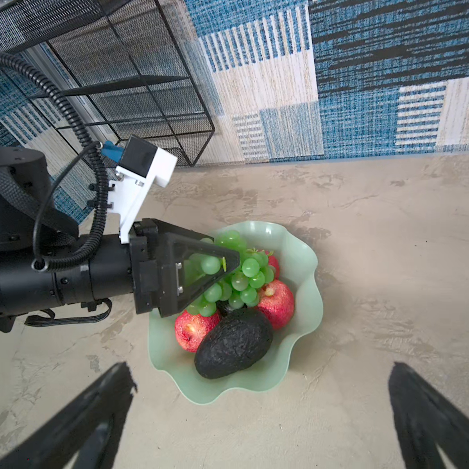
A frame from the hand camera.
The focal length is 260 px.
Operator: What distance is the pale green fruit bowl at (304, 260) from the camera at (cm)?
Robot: 33.5
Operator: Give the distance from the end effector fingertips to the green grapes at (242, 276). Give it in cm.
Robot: 20.9
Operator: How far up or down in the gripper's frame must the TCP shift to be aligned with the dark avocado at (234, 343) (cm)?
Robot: down: 12.7
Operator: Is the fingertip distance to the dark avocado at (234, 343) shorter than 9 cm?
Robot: No
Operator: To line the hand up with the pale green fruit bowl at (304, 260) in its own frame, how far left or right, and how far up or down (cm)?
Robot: right: 5.9, down: 9.4
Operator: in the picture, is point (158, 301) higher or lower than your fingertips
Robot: Higher
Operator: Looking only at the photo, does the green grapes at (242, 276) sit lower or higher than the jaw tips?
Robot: Higher
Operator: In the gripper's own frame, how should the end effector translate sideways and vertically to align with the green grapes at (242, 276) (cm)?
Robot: left: 1.8, down: 9.1
